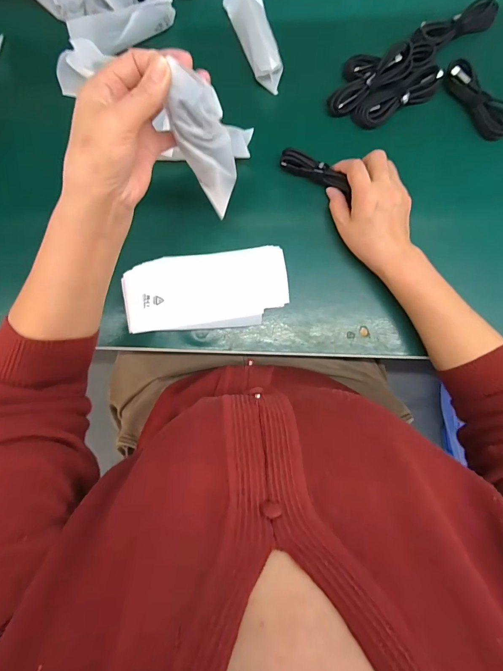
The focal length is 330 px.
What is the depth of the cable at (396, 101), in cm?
42.2
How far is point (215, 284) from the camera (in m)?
0.400
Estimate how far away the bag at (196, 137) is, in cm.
29.3
